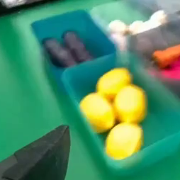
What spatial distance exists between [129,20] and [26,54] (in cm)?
26.9

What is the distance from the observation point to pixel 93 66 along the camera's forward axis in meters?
0.406

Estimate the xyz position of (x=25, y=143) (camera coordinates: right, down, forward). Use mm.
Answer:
(-105, 88, 383)

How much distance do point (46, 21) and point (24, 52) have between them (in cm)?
9.8

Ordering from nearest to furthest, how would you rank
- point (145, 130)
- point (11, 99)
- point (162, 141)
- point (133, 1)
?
1. point (162, 141)
2. point (145, 130)
3. point (11, 99)
4. point (133, 1)

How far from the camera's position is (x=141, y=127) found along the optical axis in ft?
1.238

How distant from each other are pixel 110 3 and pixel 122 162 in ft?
1.339

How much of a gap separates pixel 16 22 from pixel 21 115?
35.6 centimetres

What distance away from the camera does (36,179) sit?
0.229 ft

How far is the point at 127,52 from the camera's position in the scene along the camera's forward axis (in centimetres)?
41.0

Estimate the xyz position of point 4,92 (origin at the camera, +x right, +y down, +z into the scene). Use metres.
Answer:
(-0.169, 0.005, 0.474)

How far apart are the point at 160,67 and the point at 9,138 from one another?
1.003 ft

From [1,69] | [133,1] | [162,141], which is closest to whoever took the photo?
[162,141]

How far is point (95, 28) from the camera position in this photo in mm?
497

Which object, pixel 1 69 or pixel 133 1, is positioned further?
pixel 133 1

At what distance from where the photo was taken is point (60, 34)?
0.544 m

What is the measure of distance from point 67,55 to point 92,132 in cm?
20.8

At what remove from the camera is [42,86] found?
476 millimetres

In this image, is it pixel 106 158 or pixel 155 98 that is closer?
pixel 106 158

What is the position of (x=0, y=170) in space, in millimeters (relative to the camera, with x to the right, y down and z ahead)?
(-25, 23, 66)

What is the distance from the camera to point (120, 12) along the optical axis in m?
0.575

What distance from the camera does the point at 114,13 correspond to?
0.567m
